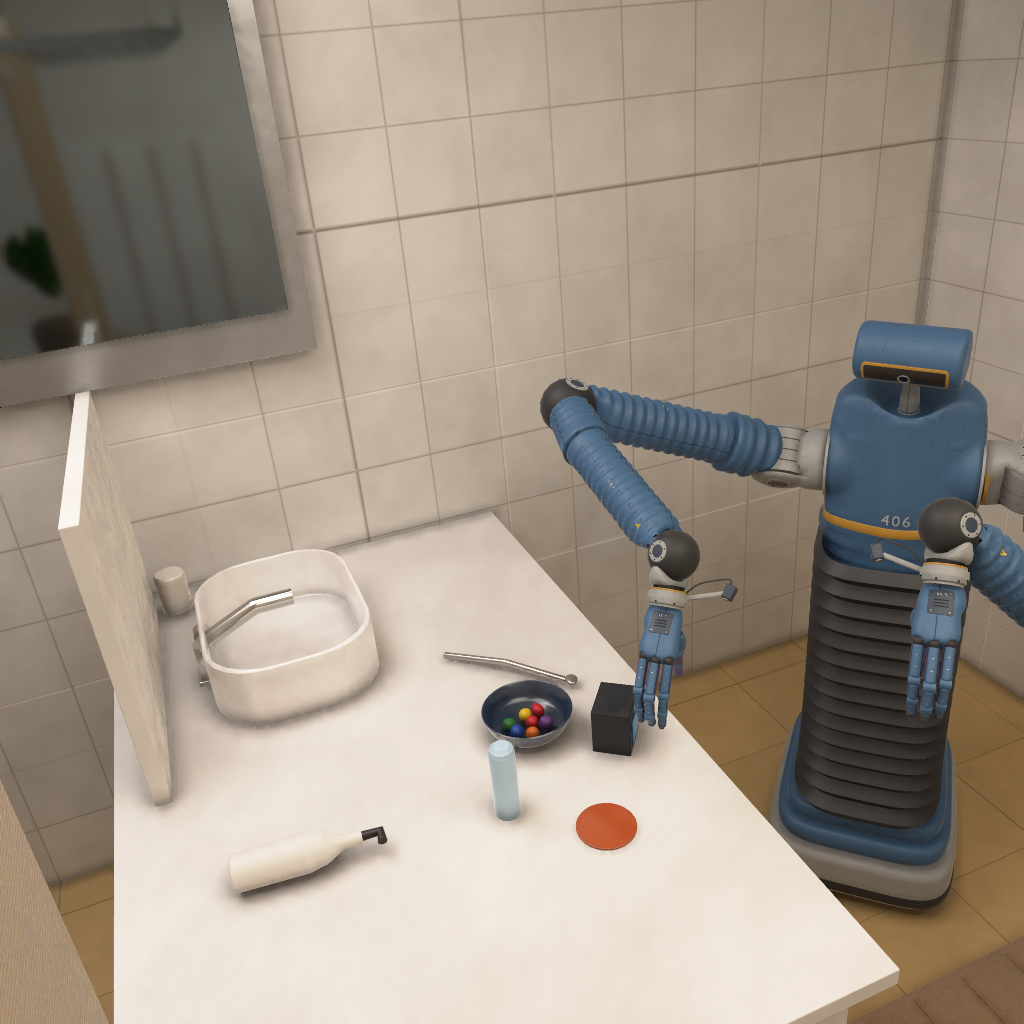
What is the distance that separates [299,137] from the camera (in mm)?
1987

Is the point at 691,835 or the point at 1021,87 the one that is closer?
the point at 691,835

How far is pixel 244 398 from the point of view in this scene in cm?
216.6

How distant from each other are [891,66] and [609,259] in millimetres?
947

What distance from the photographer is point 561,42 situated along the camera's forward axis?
211.3 cm

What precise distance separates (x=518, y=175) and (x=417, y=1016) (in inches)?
70.38

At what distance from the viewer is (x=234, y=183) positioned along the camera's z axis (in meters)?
1.909

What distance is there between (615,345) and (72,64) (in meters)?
1.404

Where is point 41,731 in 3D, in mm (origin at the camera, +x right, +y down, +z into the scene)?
(-1192, 556, 2307)

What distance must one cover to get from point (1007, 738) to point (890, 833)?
2.605 ft

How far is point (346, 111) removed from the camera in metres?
2.001

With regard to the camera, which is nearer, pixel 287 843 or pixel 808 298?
pixel 287 843

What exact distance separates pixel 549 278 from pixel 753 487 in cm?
99.8

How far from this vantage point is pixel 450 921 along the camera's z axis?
4.419 ft

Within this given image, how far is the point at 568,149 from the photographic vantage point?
2.219 metres

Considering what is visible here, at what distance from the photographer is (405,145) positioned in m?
2.075

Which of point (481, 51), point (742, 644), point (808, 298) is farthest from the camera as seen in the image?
point (742, 644)

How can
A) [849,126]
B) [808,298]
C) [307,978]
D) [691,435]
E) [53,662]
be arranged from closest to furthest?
[307,978]
[691,435]
[53,662]
[849,126]
[808,298]

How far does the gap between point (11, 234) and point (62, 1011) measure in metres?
1.492

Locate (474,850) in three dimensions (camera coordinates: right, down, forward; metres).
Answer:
(-0.060, 0.544, 1.463)

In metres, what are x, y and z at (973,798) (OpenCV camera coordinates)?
(1.264, 0.785, 2.494)

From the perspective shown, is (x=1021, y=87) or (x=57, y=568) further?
(x=1021, y=87)

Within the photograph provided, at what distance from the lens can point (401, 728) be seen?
1.746 m
